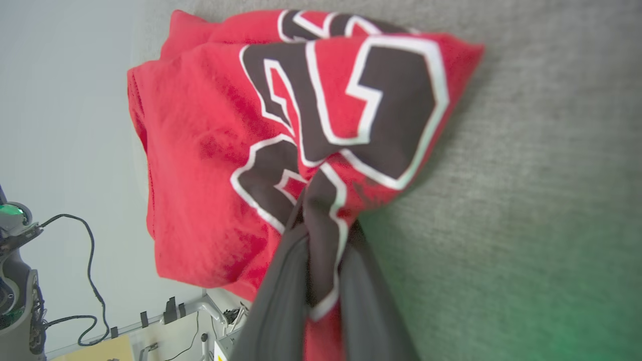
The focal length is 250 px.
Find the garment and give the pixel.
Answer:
[201,150]

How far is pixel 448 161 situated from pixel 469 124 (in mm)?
12

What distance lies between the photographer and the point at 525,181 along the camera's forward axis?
2.40 inches

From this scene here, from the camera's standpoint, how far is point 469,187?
70 mm

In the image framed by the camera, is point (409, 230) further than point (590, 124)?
Yes

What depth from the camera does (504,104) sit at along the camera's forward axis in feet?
0.202

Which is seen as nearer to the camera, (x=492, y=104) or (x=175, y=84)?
(x=492, y=104)

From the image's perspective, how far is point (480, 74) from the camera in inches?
2.52

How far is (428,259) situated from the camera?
0.271ft

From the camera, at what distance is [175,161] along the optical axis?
0.440 ft

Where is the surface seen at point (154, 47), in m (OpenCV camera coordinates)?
(-0.193, -0.153, 0.278)

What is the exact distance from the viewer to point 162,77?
0.471 feet

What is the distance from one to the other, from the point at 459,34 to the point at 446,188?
44 millimetres

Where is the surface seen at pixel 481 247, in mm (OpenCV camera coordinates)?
(47, 20, 70)

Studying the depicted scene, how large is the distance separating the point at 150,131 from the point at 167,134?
0.035 meters

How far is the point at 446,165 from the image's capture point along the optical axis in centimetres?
7.3

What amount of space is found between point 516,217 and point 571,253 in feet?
0.046

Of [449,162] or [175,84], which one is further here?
[175,84]
